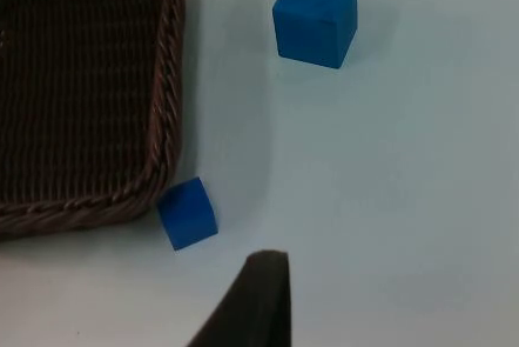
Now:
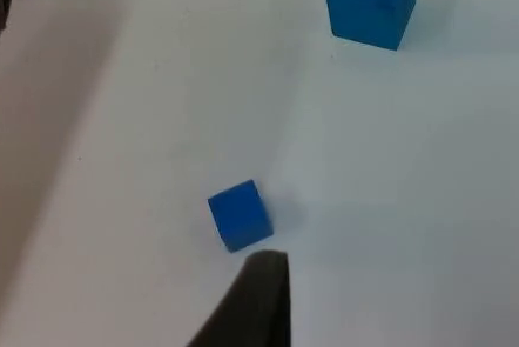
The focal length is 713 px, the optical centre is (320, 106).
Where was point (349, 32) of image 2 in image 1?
[294, 52]
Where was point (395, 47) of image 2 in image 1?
[337, 66]
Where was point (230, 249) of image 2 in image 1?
[175, 248]
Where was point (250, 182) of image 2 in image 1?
[197, 181]
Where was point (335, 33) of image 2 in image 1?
[281, 54]
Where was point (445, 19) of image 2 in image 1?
[384, 43]
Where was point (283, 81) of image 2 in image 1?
[231, 97]
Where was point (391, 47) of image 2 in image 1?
[334, 66]
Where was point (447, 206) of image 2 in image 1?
[387, 204]
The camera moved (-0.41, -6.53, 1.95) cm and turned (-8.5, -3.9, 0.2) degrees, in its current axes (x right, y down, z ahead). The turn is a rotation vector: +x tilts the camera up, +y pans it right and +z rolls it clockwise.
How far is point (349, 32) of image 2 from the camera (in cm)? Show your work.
In image 1: (294, 52)
Lens distortion: small
Corrected for the turn = (294, 52) rotated by (8.5, 3.9, -0.2) degrees = (342, -56)
Parallax in y = -56 - 32 = -88 px
Pixels from centre = -56 - 106 = -162 px
Depth = (focal length * move down - pixels from centre * move ahead) / parallax = (713 * (-6.53) - (-162) * 1.95) / (-88) = (-4655.89 - (-315.9)) / (-88) = -4339.99 / (-88) = 49.3 cm
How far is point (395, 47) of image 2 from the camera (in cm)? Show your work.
In image 1: (337, 66)
Lens distortion: small
Corrected for the turn = (337, 66) rotated by (8.5, 3.9, -0.2) degrees = (386, -42)
Parallax in y = -42 - 47 = -89 px
Pixels from centre = -42 - 106 = -148 px
Depth = (focal length * move down - pixels from centre * move ahead) / parallax = (713 * (-6.53) - (-148) * 1.95) / (-89) = (-4655.89 - (-288.6)) / (-89) = -4367.29 / (-89) = 49.1 cm
